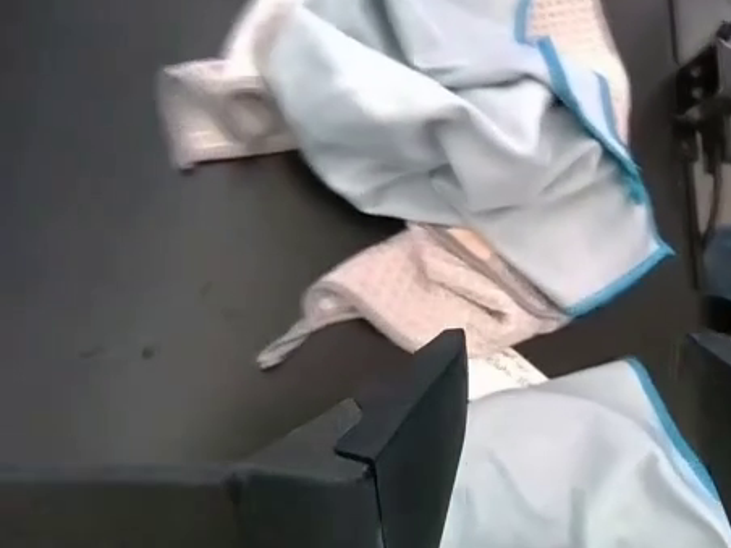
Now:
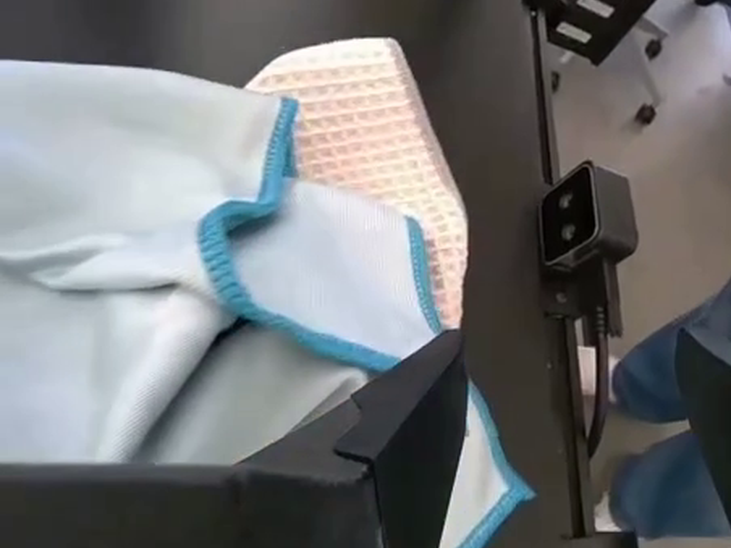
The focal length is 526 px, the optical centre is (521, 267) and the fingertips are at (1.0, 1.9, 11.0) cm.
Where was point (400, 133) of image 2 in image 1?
[581, 16]
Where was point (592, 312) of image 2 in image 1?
[711, 151]
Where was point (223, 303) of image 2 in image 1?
[553, 87]
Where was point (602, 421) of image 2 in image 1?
[712, 233]
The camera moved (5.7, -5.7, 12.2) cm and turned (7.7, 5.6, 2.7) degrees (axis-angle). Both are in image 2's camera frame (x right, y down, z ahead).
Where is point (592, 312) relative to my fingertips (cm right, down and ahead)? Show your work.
Same point in image 1: (711, 151)
Lens distortion: small
Corrected for the turn = (711, 151) rotated by (-7.7, -5.6, -2.7) degrees = (648, 219)
Shift in y = 219 - 312 = -93 px
Pixels from centre = 219 - 267 = -48 px
Depth = (focal length * move down - pixels from centre * move ahead) / shift = (526 * (-5.7) - (-48) * 12.2) / (-93) = (-2998.2 - (-585.6)) / (-93) = -2412.6 / (-93) = 25.9 cm
Right of the camera = (x - centre x) * depth / focal length = (592 - 521) * 25.9 / 526 = 3.5 cm
Down from the camera = (y - centre y) * depth / focal length = (312 - 267) * 25.9 / 526 = 2.2 cm
From the fingertips = (right, down, depth) - fingertips = (3.5, 2.2, 25.9) - (1.0, 1.9, 11.0) = (2.5, 0.3, 14.9) cm
Between the fingers? no
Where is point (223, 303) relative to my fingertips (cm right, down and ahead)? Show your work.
Same point in image 1: (553, 87)
Lens distortion: small
Corrected for the turn = (553, 87) rotated by (-7.7, -5.6, -2.7) degrees = (495, 163)
Shift in x = 495 - 223 = 272 px
Pixels from centre = 495 - 521 = -26 px
Depth = (focal length * move right - pixels from centre * move ahead) / shift = (526 * 5.7 - (-26) * 12.2) / 272 = (2998.2 - (-317.2)) / 272 = 3315.4 / 272 = 12.2 cm
Right of the camera = (x - centre x) * depth / focal length = (223 - 521) * 12.2 / 526 = -6.9 cm
Down from the camera = (y - centre y) * depth / focal length = (303 - 267) * 12.2 / 526 = 0.8 cm
From the fingertips = (right, down, depth) - fingertips = (-6.9, 0.8, 12.2) - (1.0, 1.9, 11.0) = (-7.9, -1.1, 1.2) cm
Between the fingers? no
